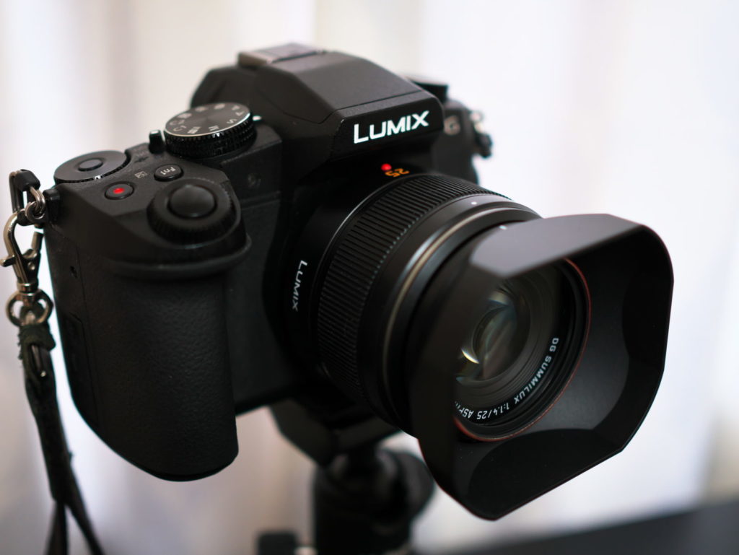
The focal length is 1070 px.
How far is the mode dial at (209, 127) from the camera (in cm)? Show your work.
Endpoints: (164, 141), (253, 121)
True size ~ 2.4 cm
Size in pixels = sqrt((253 - 164)**2 + (141 - 121)**2) = 91 px
Distance = focal length * true size / size in pixels = 1070 * 2.4 / 91 = 28.2 cm
